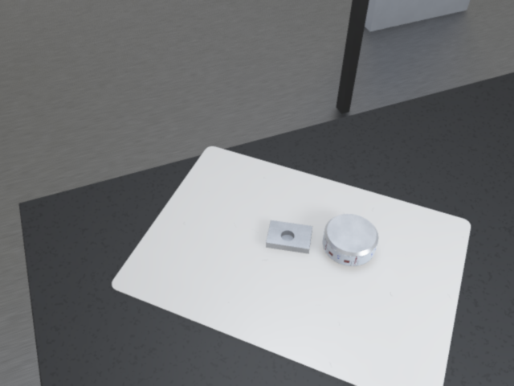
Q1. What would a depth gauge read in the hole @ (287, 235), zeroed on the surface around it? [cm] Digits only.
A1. 1.1

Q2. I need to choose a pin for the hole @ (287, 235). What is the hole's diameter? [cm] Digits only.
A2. 2.2

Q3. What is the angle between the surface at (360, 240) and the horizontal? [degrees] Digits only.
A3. 0

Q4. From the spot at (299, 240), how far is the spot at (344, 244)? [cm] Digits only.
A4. 7.5

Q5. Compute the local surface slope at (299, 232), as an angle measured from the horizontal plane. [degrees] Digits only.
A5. 1

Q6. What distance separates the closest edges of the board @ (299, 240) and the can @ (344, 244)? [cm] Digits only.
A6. 1.9

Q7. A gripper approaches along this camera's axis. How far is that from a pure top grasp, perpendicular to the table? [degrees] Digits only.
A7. 43

